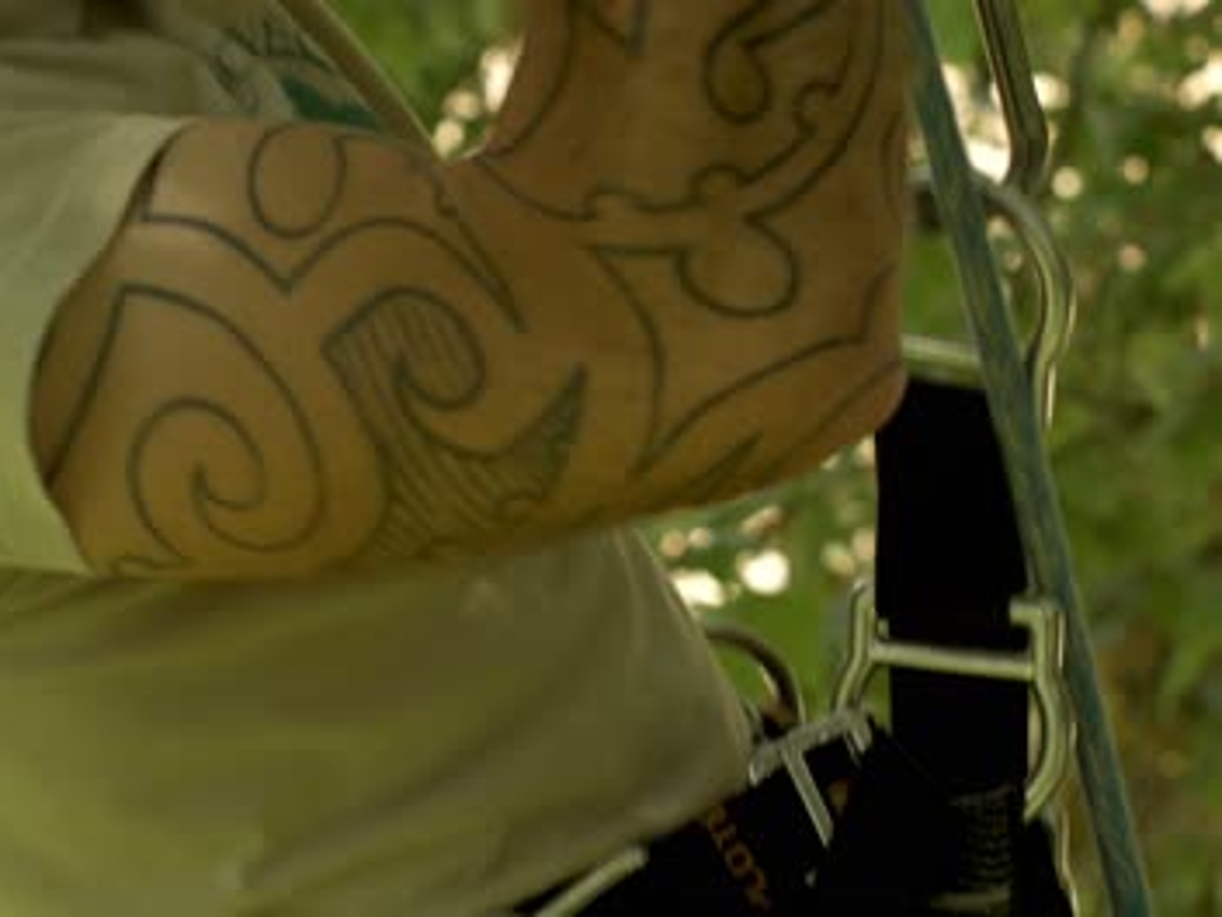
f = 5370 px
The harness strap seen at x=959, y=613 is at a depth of 1.69 m.
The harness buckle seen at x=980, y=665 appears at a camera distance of 1.66 m.
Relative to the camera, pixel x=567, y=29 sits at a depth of 1.46 m.
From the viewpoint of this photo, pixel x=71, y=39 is 1.65 m away.
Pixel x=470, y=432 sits 1.49 m from the camera.
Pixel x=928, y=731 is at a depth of 1.68 m.
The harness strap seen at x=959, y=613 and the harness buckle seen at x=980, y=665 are 0.03 m apart.
